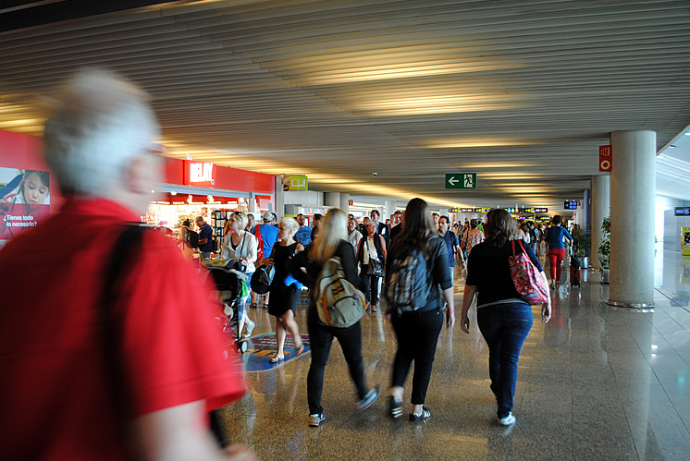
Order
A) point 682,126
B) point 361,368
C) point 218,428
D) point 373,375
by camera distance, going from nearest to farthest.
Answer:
point 218,428 → point 361,368 → point 373,375 → point 682,126

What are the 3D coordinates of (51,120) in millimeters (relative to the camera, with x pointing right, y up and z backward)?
(-611, 229, -1105)

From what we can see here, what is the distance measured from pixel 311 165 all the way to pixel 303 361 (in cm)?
1356

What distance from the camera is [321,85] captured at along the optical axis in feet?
26.6

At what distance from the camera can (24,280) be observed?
1.00 metres

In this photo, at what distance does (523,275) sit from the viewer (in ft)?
14.1

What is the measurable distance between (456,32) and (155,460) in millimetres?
5826

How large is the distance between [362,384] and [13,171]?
33.6 feet

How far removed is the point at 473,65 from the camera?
7.09 metres

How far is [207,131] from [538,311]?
26.5ft

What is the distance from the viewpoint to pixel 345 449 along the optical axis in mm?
3825

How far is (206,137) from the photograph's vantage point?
42.0 feet

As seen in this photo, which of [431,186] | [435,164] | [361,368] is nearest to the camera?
[361,368]

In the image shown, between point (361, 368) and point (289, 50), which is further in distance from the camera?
point (289, 50)

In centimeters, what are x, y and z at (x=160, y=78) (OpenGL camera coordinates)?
(-267, 219, -770)

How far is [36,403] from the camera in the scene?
37.1 inches

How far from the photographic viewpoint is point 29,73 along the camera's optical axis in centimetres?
745

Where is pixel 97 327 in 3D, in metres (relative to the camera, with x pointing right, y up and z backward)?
(-0.44, -0.17, -0.93)

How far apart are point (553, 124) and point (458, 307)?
4211 millimetres

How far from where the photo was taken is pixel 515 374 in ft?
14.3

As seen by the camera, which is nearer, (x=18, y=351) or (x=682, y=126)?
(x=18, y=351)

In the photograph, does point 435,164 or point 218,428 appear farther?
point 435,164

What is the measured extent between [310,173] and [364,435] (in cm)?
1851
